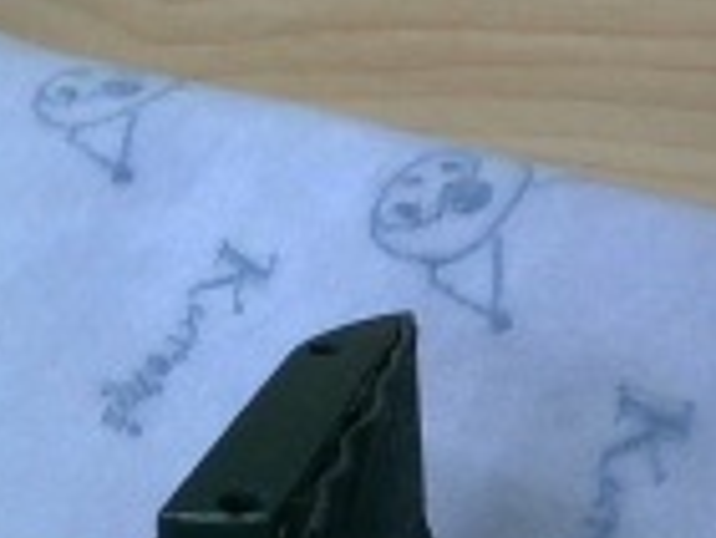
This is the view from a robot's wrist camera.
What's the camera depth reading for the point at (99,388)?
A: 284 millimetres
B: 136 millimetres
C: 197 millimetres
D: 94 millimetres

B: 136 millimetres

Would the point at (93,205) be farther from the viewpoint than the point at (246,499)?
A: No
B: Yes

B: Yes

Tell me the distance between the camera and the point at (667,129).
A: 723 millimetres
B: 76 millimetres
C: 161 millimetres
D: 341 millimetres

C: 161 millimetres

